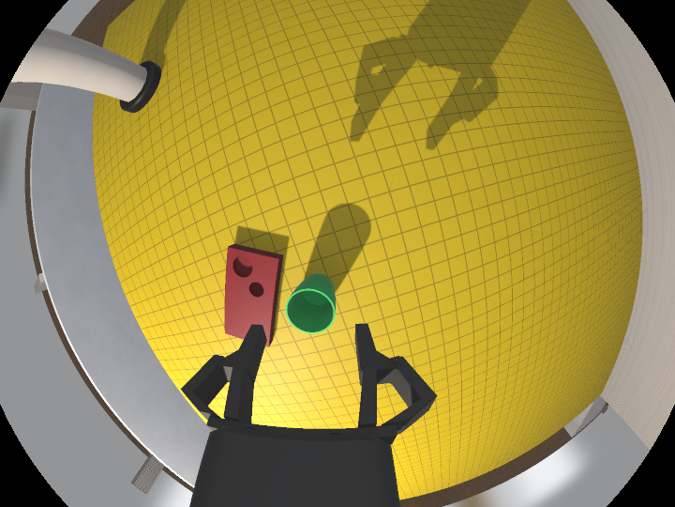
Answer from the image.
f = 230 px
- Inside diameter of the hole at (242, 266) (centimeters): 2.5
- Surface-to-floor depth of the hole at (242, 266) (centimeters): 0.9
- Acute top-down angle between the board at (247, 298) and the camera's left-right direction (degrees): 78
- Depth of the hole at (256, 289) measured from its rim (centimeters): 1.2
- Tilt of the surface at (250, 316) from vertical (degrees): 90
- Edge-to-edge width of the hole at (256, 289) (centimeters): 1.8
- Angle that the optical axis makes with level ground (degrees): 77
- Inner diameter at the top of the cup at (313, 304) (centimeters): 4.3
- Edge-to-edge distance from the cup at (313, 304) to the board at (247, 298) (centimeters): 2.4
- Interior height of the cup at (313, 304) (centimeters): 5.4
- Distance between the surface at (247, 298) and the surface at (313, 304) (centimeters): 7.6
